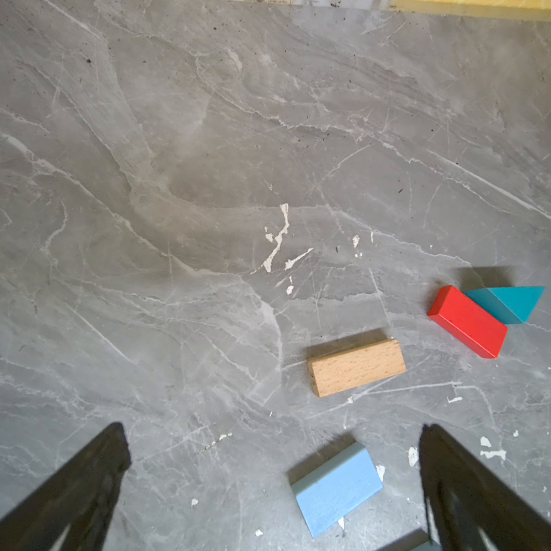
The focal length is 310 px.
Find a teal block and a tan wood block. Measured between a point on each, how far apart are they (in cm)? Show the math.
Teal block: pixel (510, 303), depth ≈ 25.3 cm
Tan wood block: pixel (347, 370), depth ≈ 23.5 cm
Gap in the image plane ≈ 14.6 cm
Depth gap = 25.3 - 23.5 = 1.8 cm
Total distance = √(gap in the image plane² + depth gap²) = √(14.6² + 1.8²) = 14.7 cm
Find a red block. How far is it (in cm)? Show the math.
Location: (455, 312)
Edges: (436, 298), (501, 347)
Span in pixels = √((501 - 436)² + (347 - 298)²) = 81 px
Physical span ≈ 6.5 cm
Depth = focal length × physical span / span in pixels = 310 × 6.5 / 81 = 24.9 cm
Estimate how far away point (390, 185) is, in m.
0.295
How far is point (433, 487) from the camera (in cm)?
8.8
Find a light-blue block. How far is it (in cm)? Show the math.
Location: (341, 485)
Edges: (302, 512), (373, 464)
Span in pixels = √((373 - 302)² + (512 - 464)²) = 86 px
Physical span ≈ 5.9 cm
Depth = focal length × physical span / span in pixels = 310 × 5.9 / 86 = 21.3 cm
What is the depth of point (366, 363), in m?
0.239
